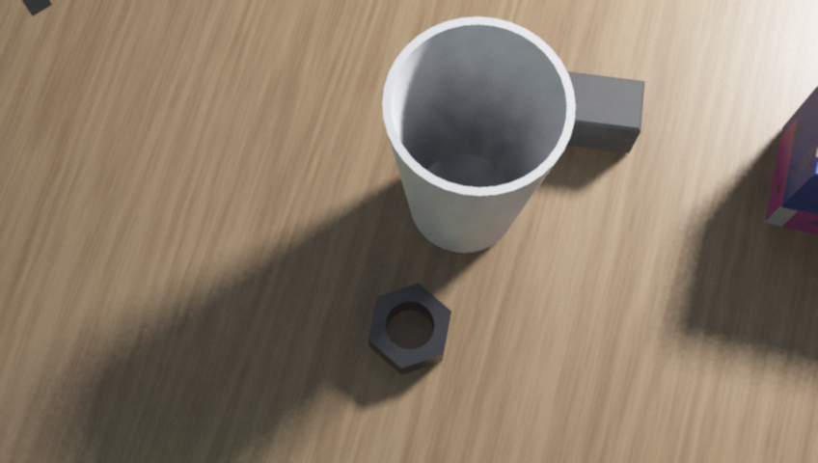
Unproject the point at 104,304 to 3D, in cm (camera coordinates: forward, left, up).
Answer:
(50.6, 13.2, -3.2)

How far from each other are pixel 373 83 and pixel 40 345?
18.7cm

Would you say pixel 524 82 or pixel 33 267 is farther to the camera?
pixel 33 267

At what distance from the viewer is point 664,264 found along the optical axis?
512mm

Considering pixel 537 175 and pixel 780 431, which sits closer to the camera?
pixel 537 175

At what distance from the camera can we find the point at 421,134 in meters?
0.48

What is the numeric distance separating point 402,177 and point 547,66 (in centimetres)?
7.0

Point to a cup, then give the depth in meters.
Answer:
(476, 126), 0.497 meters

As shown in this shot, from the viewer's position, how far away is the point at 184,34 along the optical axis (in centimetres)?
54.3

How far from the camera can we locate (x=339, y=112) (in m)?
0.53

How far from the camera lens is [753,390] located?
496 mm

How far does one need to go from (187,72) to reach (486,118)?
5.73 inches

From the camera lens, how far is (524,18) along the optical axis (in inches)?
21.49

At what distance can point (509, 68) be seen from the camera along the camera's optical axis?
0.45 m

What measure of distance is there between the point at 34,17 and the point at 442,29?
225 millimetres

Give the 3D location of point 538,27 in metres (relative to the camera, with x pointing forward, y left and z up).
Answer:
(0.545, -0.061, 0.095)

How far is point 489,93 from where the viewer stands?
46.8cm

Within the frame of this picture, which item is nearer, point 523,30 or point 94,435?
point 523,30
